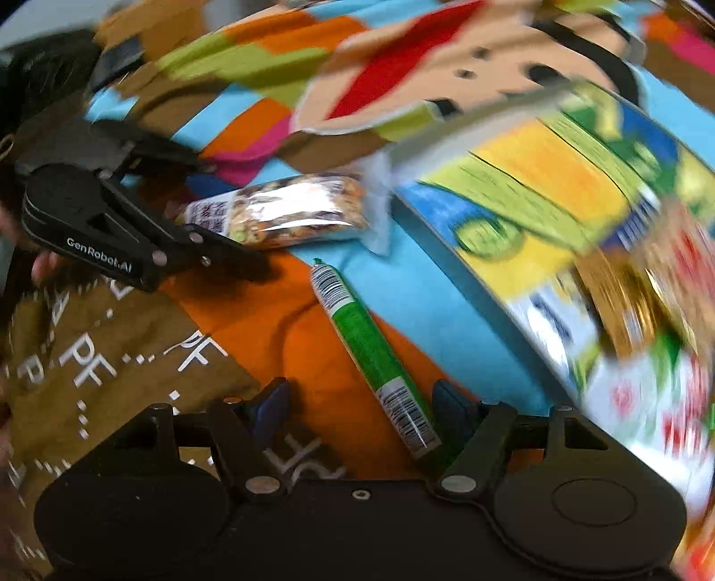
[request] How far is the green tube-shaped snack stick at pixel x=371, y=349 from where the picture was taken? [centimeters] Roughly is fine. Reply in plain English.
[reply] The distance between the lens and the green tube-shaped snack stick at pixel x=371, y=349 is 16 cm.
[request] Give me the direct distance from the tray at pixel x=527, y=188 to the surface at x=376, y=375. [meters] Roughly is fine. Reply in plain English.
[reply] Straight-line distance, the tray at pixel x=527, y=188 to the surface at x=376, y=375: 0.18 m.
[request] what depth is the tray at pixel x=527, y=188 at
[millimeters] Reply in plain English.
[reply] The tray at pixel x=527, y=188 is at a depth of 215 mm.
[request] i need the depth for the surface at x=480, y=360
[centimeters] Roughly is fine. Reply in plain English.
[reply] The estimated depth of the surface at x=480, y=360 from the camera is 17 cm.
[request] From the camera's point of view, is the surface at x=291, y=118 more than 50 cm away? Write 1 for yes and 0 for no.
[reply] 0
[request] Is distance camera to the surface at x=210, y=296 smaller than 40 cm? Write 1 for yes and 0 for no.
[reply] 1
